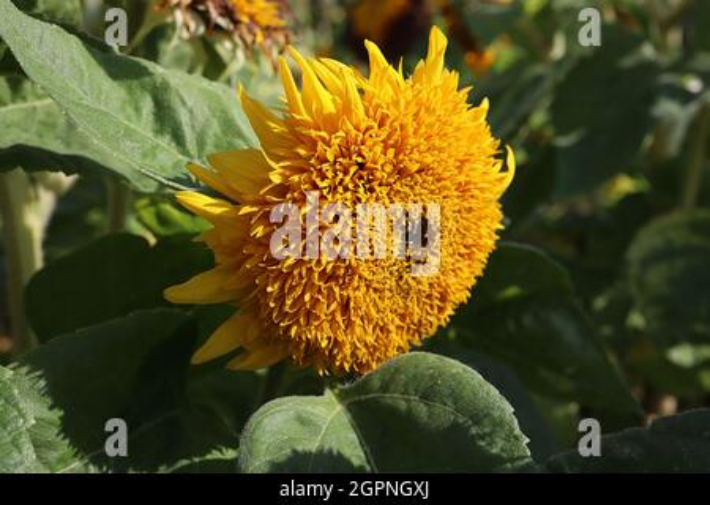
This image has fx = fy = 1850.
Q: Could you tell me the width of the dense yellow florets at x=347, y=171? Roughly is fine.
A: 14 cm
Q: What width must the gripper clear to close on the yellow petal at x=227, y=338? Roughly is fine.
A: 1 cm
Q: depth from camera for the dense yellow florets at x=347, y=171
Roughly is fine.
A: 70 cm
